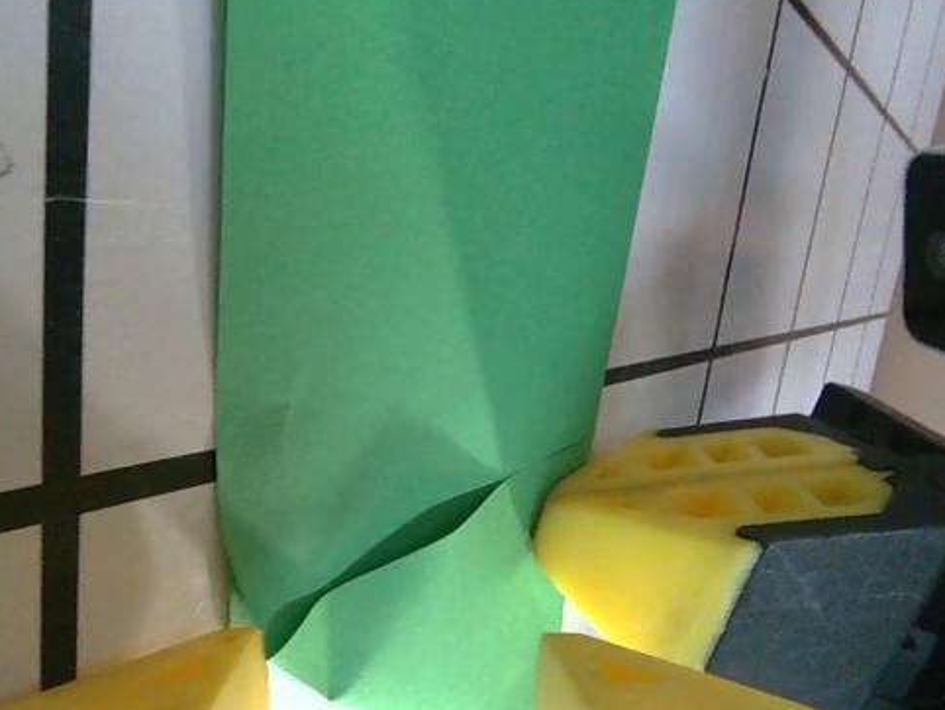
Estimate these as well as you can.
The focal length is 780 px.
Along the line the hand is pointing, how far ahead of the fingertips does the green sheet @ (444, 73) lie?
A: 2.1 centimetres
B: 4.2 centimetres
B: 4.2 centimetres
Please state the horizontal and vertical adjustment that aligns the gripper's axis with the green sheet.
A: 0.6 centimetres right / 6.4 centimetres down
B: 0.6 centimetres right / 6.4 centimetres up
B: 0.6 centimetres right / 6.4 centimetres up
